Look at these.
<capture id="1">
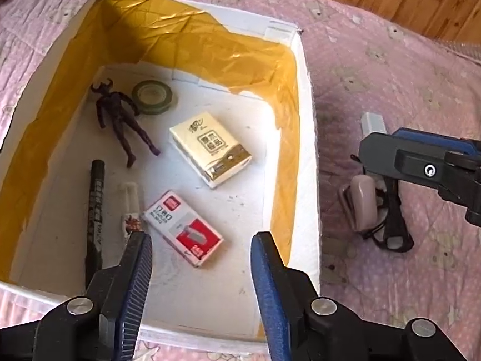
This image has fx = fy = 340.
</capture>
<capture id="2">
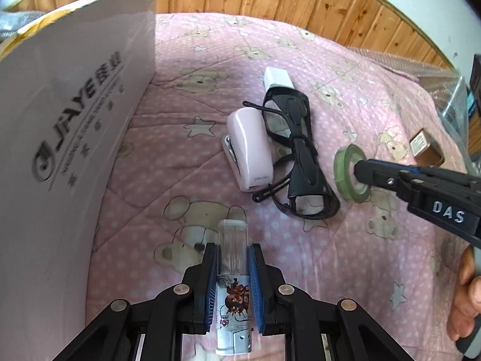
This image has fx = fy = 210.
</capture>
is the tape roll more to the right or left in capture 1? left
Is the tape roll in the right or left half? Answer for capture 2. right
